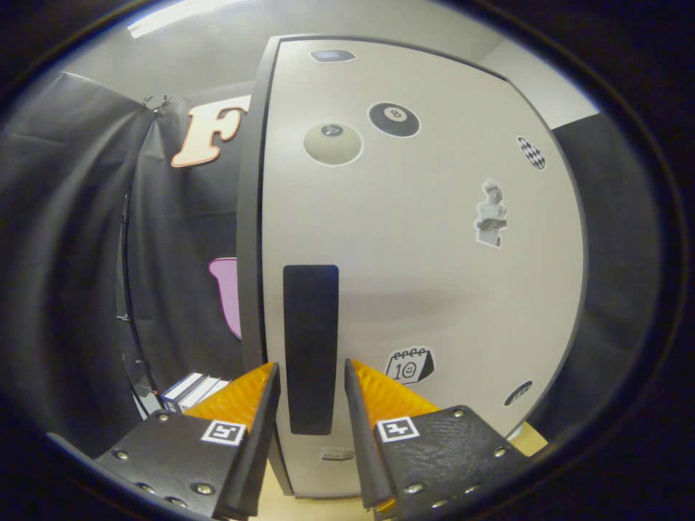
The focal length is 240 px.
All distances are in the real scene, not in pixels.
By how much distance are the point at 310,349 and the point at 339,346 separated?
0.021 metres

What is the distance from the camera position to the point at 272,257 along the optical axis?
0.478ft

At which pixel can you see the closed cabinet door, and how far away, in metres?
(425, 289), 0.157 metres

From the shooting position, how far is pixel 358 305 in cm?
15.2

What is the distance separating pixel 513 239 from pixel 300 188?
6.99 inches

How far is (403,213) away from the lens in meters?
0.156

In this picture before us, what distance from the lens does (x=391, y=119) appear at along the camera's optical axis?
0.157 meters

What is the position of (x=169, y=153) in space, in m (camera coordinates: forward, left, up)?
(0.556, 0.584, 0.434)

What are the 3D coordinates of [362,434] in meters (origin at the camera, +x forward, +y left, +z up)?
(0.062, -0.008, -0.071)

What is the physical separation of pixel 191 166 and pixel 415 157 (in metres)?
0.710

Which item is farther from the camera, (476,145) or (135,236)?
(135,236)

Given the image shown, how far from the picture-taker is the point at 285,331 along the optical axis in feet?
0.463

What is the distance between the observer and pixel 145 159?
0.542 metres

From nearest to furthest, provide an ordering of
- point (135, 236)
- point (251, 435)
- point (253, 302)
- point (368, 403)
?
point (251, 435) → point (368, 403) → point (253, 302) → point (135, 236)

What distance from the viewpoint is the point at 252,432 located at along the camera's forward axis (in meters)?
0.057

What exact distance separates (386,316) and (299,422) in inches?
4.44

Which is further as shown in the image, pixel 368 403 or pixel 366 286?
pixel 366 286

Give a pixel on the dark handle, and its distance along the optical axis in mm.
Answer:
(310, 346), 142 mm

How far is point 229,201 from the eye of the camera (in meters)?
0.574
